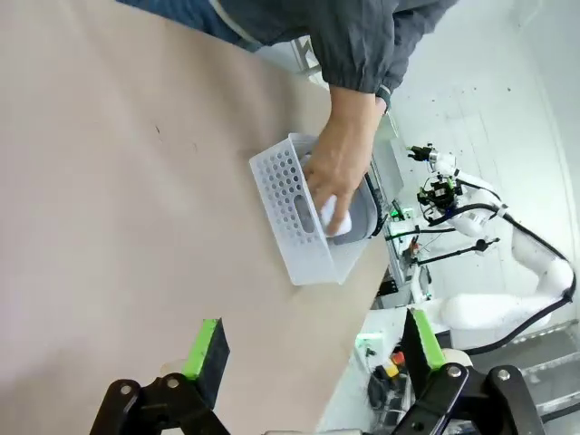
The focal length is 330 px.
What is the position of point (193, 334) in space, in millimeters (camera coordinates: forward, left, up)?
(284, 89, -104)

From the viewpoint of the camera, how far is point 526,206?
2.589 m

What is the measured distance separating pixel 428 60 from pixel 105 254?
3276 millimetres

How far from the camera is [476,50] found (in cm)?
243.8

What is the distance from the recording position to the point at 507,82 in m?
2.394

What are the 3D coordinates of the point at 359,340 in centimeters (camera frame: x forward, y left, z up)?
(95.9, -21.5, -36.5)

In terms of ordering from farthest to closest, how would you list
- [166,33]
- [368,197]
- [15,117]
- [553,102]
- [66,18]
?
[553,102] → [368,197] → [166,33] → [66,18] → [15,117]

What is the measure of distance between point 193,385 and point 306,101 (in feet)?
2.405

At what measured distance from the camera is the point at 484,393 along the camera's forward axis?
0.080 m

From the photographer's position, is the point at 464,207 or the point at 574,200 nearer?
the point at 464,207

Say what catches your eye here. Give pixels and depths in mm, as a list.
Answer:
- basket [294, 213]: 437 mm

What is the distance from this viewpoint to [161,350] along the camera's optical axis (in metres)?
0.248

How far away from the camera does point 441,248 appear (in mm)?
2783

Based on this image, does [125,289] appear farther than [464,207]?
No

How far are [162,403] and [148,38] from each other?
1.241 ft

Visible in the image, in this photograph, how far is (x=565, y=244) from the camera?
8.053 feet

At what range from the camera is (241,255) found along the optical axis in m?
0.384

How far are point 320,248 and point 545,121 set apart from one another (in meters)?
3.158
